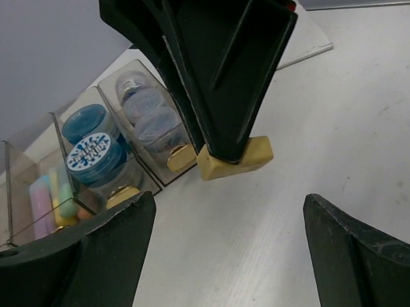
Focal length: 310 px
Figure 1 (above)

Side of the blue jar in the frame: left.
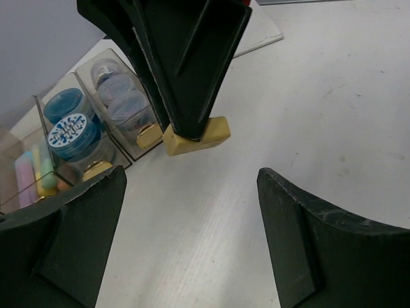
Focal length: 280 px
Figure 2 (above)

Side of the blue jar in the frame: left.
